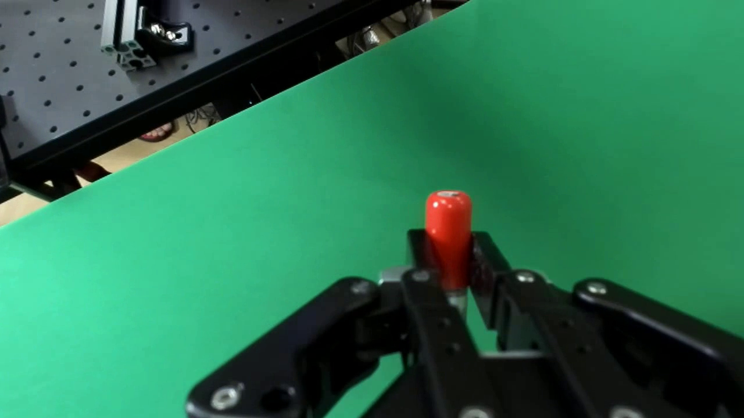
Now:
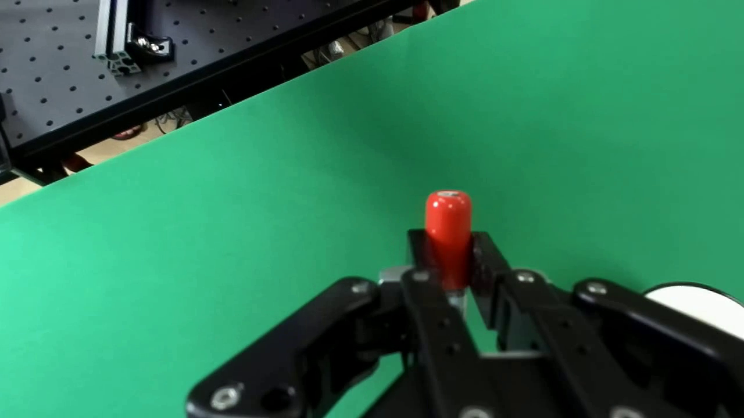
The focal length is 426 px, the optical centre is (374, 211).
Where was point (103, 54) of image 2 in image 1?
[111, 45]
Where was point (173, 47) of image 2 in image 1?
[192, 35]
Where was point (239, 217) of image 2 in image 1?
[272, 240]
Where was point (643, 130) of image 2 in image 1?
out of view
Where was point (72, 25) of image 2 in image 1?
[80, 15]
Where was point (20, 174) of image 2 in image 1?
[22, 189]
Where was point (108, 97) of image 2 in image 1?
[119, 97]
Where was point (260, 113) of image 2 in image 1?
[295, 110]
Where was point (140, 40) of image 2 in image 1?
[154, 28]
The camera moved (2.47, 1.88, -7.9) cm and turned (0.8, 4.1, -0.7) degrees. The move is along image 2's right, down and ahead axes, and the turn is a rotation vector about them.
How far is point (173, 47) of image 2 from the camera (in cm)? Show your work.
In image 1: (192, 35)
Lens distortion: small
Corrected for the turn = (192, 35) rotated by (-0.8, -4.1, 0.7) degrees = (158, 34)
Shift in x = 158 - 173 = -15 px
Pixels from centre = 158 - 374 = -216 px
Depth = (focal length * move right - pixels from centre * move ahead) / shift = (426 * 2.47 - (-216) * (-7.9)) / (-15) = (1052.22 - 1706.4) / (-15) = -654.18 / (-15) = 43.6 cm
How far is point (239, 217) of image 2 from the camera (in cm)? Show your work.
In image 1: (272, 240)
Lens distortion: small
Corrected for the turn = (272, 240) rotated by (-0.8, -4.1, 0.7) degrees = (239, 245)
Shift in y = 245 - 217 = 28 px
Pixels from centre = 245 - 211 = 34 px
Depth = (focal length * move down - pixels from centre * move ahead) / shift = (426 * 1.88 - 34 * (-7.9)) / 28 = (800.88 - (-268.6)) / 28 = 1069.48 / 28 = 38.2 cm
